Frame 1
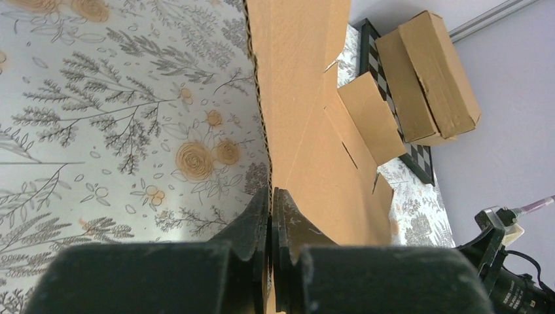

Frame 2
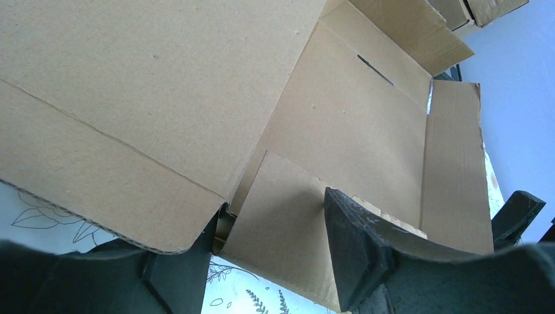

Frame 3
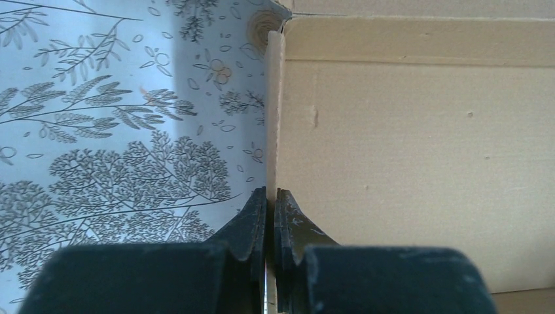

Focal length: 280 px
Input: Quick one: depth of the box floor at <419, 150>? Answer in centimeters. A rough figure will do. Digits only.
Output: 20
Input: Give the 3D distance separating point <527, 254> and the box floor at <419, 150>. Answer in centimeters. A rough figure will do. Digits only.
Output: 14
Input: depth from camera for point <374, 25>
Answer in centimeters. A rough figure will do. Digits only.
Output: 13
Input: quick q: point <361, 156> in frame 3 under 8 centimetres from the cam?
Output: no
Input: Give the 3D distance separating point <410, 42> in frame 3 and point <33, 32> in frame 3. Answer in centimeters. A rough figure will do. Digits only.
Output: 21
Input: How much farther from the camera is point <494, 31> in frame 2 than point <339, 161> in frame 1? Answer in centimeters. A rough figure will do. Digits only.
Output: 16
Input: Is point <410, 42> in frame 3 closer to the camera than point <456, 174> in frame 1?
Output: yes
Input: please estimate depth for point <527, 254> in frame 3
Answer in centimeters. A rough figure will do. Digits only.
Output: 23
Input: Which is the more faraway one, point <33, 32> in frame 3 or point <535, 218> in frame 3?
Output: point <535, 218> in frame 3
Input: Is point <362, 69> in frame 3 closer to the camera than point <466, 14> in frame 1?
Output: yes
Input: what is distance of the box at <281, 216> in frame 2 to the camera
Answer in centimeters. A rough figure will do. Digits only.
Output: 13
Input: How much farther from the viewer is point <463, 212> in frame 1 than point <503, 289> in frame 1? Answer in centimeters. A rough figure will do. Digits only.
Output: 41
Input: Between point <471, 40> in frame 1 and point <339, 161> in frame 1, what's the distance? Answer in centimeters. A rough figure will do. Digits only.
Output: 64
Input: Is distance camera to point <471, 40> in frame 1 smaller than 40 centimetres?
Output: no
